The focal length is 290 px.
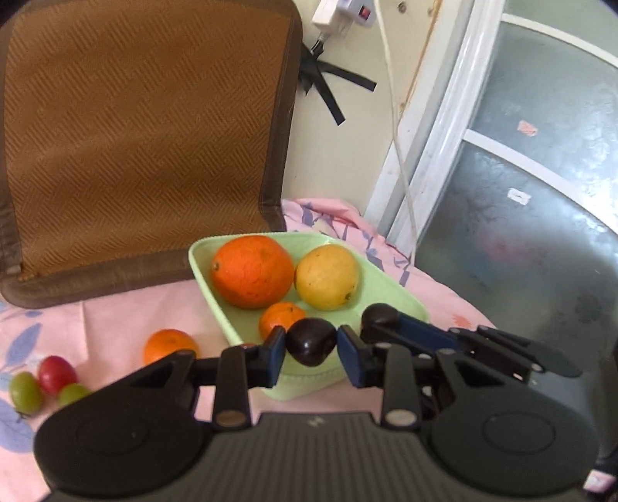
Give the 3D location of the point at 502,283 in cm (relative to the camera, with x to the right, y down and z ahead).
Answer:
(32.5, 3.2, 42.4)

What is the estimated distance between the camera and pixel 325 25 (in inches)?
10.43

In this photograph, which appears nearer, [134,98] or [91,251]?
[134,98]

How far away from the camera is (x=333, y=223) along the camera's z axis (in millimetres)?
484

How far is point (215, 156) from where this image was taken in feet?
0.991

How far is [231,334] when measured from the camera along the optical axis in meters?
0.160

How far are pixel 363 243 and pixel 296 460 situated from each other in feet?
1.442

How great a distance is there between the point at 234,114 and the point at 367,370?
0.993 feet

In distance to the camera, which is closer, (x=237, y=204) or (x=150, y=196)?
(x=150, y=196)

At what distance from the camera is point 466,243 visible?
467mm

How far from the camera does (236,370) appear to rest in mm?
82

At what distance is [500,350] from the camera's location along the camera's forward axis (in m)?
0.145

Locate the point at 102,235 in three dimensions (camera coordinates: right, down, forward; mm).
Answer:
(-233, -32, 250)

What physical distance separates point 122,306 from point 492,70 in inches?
25.00

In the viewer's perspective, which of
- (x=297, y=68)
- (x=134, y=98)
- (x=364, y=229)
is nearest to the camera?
(x=134, y=98)

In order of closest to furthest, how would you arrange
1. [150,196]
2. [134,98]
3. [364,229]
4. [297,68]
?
[134,98] → [150,196] → [297,68] → [364,229]

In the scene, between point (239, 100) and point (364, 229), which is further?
point (364, 229)

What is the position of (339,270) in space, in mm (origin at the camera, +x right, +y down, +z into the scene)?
(21, 5, 257)

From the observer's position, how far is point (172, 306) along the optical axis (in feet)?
0.759

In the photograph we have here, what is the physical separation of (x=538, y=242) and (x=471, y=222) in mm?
131

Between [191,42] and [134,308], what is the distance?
0.265 m

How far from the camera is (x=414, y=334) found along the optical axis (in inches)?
6.79
